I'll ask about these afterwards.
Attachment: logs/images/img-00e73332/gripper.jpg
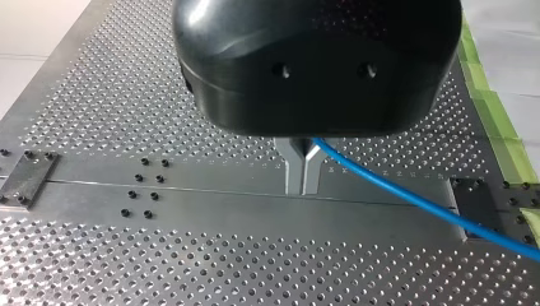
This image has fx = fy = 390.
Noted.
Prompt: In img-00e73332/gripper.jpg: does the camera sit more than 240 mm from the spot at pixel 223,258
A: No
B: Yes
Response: B

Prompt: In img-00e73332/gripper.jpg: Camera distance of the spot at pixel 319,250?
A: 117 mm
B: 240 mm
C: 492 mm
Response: C

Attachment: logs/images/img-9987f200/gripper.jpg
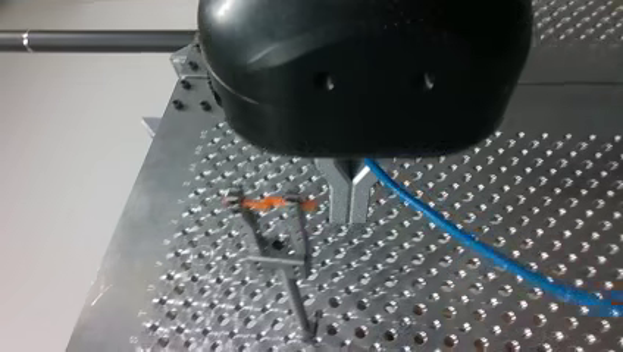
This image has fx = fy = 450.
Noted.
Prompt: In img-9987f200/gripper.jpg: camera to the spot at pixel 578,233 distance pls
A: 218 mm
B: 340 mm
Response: B

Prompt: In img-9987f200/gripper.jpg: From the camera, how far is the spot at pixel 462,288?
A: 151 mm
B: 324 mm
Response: B

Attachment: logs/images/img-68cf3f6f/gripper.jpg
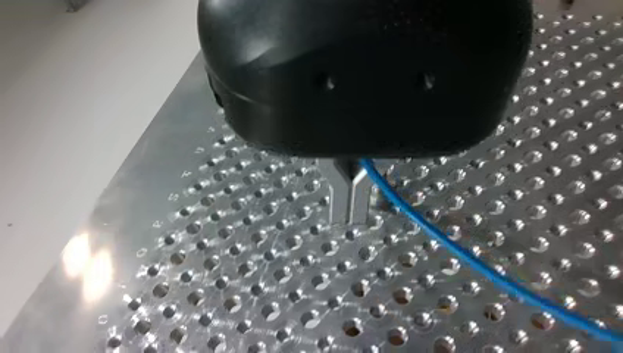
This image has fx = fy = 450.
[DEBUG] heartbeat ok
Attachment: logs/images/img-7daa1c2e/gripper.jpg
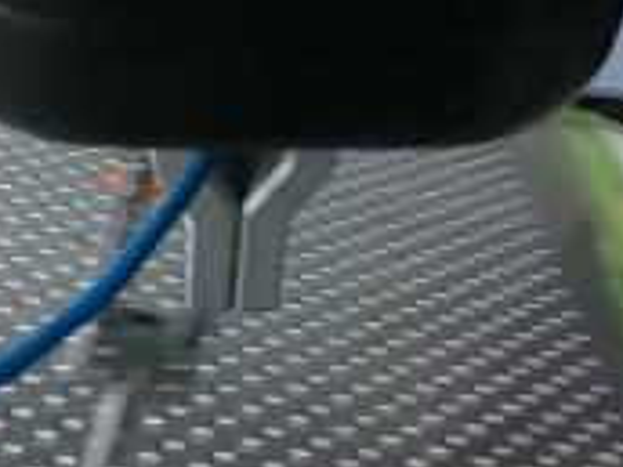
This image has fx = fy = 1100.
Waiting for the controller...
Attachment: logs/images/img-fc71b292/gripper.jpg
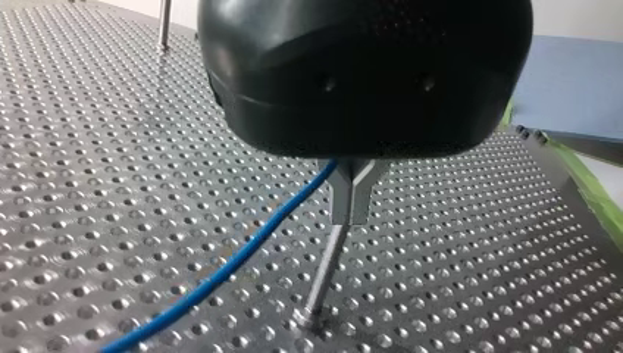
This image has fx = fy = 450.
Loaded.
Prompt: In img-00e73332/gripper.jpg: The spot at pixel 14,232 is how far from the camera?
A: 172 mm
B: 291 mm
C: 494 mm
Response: C

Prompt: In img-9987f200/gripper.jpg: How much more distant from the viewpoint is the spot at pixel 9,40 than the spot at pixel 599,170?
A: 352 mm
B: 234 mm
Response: B

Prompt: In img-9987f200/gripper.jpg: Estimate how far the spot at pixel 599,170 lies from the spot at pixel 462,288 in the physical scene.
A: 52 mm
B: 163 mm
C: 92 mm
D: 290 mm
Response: B

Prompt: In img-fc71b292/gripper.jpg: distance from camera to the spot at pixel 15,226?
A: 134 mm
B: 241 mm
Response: B

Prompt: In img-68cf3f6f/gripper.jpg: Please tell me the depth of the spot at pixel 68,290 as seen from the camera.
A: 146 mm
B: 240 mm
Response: B

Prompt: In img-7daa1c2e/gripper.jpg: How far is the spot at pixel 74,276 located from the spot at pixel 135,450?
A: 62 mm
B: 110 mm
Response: B

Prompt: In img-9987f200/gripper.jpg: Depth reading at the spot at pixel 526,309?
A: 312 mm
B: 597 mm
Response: A

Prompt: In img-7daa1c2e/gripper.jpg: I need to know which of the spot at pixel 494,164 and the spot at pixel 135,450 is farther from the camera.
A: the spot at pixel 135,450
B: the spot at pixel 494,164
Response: B

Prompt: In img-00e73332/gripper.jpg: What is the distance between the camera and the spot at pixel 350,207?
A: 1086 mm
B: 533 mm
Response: B

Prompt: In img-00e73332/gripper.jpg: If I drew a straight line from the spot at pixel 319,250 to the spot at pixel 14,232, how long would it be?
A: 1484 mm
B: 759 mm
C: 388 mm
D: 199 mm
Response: C

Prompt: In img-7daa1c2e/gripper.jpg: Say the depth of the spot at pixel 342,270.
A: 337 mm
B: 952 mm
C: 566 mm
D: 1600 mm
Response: C

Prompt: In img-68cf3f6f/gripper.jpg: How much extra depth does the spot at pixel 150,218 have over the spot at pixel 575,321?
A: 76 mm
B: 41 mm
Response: A

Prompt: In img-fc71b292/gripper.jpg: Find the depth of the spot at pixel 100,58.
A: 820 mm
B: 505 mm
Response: B

